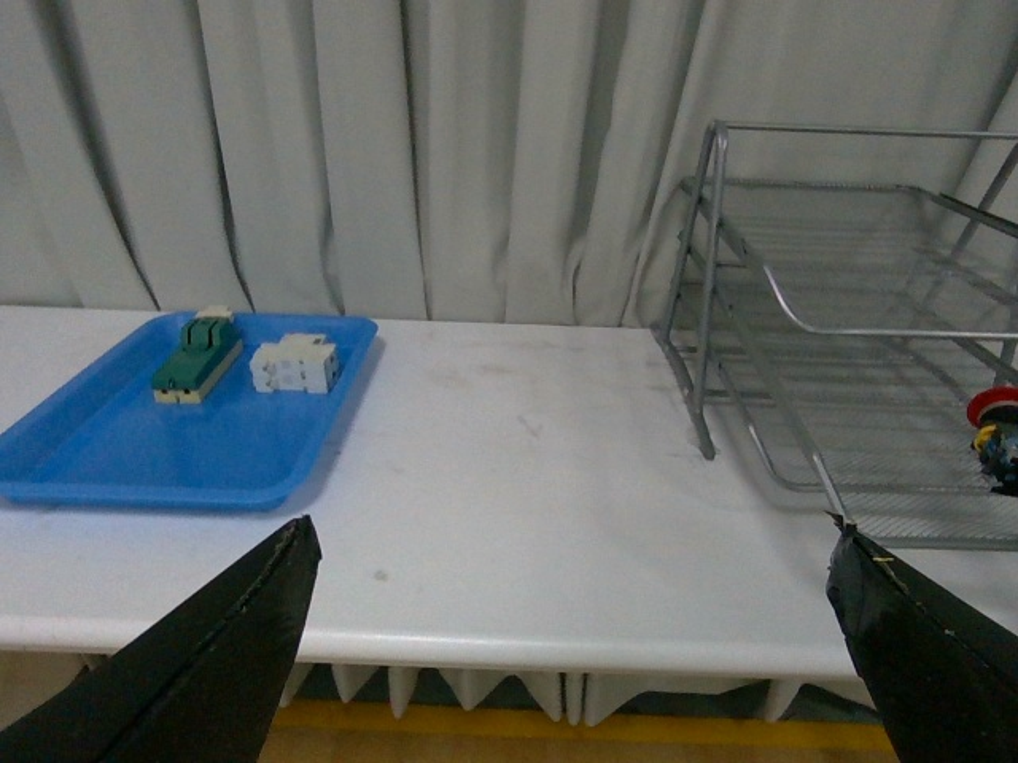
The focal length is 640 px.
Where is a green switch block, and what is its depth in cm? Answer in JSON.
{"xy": [198, 353], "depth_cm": 64.4}
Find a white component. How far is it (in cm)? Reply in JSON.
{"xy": [293, 363], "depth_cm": 62.6}
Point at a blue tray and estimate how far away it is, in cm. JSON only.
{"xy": [97, 463], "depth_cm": 53.8}
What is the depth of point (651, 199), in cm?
70.2
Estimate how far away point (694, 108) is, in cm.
63.3
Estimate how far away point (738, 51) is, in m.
0.60
